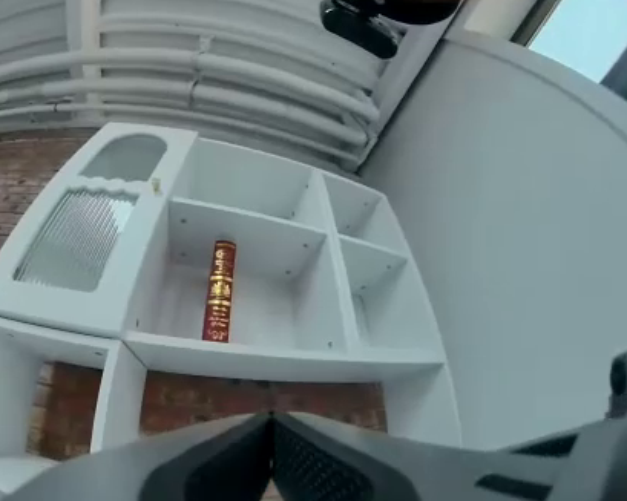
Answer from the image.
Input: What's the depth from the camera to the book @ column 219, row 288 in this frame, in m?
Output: 0.440 m
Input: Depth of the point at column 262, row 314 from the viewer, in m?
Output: 0.625 m
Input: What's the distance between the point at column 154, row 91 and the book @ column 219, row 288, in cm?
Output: 120.2 cm
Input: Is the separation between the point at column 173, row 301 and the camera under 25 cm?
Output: no
